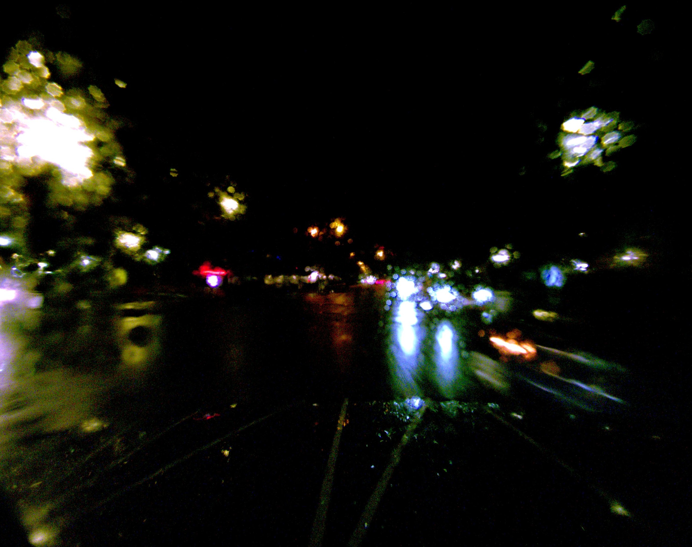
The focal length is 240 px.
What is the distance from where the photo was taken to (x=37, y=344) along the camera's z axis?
265 inches

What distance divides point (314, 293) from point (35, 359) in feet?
76.3

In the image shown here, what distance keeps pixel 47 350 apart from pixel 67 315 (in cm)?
831

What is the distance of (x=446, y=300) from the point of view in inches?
359

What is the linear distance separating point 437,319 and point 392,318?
159 cm

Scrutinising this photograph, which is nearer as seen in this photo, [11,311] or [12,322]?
[12,322]

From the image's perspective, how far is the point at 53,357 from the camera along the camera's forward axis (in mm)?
5578

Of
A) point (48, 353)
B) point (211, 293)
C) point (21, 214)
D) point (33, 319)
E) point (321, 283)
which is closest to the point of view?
point (48, 353)

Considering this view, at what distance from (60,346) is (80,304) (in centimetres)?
1467

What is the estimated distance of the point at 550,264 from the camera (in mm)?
65136

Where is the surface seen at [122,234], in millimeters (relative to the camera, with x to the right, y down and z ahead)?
(-48000, -8856, 51917)

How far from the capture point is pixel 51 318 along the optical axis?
36.5 ft

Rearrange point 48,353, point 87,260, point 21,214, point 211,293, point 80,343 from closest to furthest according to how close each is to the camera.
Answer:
point 48,353 < point 80,343 < point 87,260 < point 211,293 < point 21,214

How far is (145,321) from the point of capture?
9961mm

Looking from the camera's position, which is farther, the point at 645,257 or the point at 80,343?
the point at 645,257

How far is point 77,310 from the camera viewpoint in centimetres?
1381

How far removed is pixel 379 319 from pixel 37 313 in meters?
17.9

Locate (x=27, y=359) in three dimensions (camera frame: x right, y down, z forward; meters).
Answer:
(-7.20, 1.87, 5.47)

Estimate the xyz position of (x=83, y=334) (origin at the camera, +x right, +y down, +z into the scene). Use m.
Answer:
(-8.48, 1.87, 7.82)

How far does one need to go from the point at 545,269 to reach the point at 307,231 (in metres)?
63.8

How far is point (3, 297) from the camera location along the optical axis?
16848 mm

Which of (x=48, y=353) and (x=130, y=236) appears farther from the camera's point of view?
(x=130, y=236)

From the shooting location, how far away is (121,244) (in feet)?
146
